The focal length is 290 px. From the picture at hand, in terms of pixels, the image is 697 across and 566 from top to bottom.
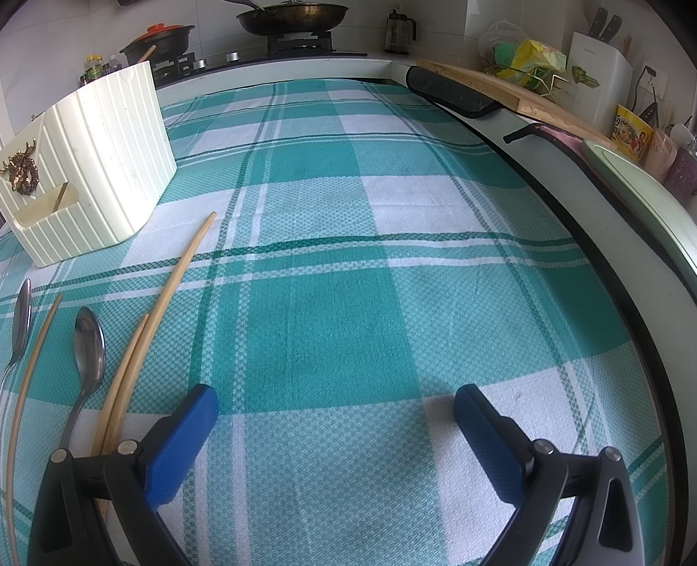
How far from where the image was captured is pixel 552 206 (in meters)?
0.210

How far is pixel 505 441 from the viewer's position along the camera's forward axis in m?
0.064

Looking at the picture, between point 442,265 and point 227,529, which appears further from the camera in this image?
point 442,265

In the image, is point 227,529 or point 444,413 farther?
point 444,413

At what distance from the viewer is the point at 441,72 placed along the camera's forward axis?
0.339 meters

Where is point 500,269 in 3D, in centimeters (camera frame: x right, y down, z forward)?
(9.3, -1.0, 15.8)

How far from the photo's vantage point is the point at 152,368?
0.109 metres

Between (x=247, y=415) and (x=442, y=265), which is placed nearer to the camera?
(x=247, y=415)

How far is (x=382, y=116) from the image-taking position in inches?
13.10

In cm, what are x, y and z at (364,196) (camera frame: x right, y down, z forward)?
(1.2, -6.2, 19.8)

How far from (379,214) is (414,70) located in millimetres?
404

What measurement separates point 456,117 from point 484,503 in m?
0.441

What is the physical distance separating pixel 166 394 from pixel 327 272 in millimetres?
101

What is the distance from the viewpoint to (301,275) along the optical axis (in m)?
0.148

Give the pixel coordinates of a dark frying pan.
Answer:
[293,15]

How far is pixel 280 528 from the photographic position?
72mm

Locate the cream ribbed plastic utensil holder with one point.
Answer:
[89, 166]

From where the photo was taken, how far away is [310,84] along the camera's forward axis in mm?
464

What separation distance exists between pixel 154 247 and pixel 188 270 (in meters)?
0.044
